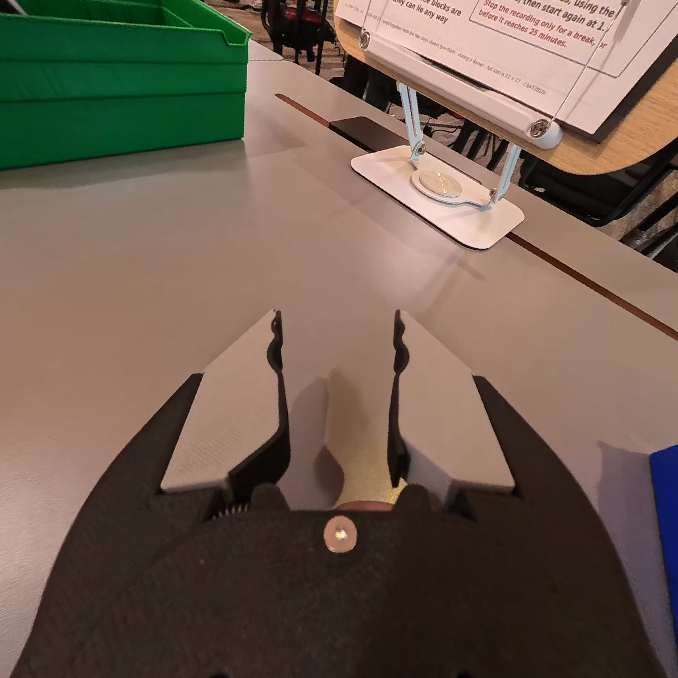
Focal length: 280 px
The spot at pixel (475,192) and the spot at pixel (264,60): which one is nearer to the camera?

From the camera's viewpoint, the closer of the spot at pixel (475,192) and the spot at pixel (264,60) is the spot at pixel (475,192).

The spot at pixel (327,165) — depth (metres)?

Measured from the camera, the spot at pixel (327,165) is 0.386m away.

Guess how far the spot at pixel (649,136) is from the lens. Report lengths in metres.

The camera depth at the spot at pixel (649,136) is 0.203m.

